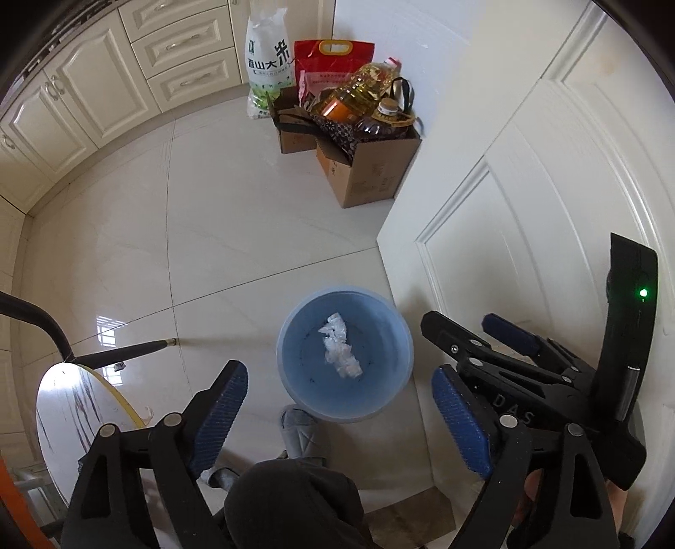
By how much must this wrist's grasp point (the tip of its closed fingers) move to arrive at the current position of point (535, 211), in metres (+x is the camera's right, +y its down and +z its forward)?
(0.234, -0.140, 0.123)

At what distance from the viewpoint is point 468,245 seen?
425 mm

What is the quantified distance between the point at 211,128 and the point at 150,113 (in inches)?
15.01

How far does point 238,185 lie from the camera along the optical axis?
90.8 cm

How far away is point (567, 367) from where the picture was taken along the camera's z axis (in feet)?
0.36

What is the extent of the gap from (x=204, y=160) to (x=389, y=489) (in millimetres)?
1402

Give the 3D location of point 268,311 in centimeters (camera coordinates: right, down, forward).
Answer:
(-22.1, 3.6, 82.6)

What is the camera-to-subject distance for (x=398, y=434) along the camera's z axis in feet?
2.51

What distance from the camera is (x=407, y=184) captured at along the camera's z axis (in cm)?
58.4

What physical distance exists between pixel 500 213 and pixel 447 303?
259 mm

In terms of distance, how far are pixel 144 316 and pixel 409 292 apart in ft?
2.88

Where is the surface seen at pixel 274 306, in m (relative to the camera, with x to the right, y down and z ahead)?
(-0.205, 0.022, 0.830)

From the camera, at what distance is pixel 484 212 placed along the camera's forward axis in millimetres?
357

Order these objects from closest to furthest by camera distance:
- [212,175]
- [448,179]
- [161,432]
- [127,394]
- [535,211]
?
[161,432], [535,211], [448,179], [127,394], [212,175]

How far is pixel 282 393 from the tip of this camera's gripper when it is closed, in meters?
0.71

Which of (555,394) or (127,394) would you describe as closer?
(555,394)

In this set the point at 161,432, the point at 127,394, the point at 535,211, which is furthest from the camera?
the point at 127,394

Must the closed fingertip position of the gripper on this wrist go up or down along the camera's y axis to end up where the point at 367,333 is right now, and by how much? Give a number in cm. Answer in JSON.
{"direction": "down", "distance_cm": 5.9}

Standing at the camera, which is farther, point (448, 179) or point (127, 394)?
point (127, 394)

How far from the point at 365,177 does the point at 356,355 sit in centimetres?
52.9

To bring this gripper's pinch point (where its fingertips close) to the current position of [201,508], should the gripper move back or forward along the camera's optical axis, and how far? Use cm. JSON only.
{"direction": "back", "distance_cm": 8.9}

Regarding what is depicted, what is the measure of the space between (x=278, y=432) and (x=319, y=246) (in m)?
0.60

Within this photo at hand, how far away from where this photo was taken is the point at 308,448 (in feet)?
2.18

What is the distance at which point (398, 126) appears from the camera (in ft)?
2.02

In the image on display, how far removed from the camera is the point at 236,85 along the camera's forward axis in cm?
93.3

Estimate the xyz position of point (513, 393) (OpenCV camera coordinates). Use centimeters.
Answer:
(8.0, 4.4, 10.3)

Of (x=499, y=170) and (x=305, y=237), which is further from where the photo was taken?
(x=305, y=237)
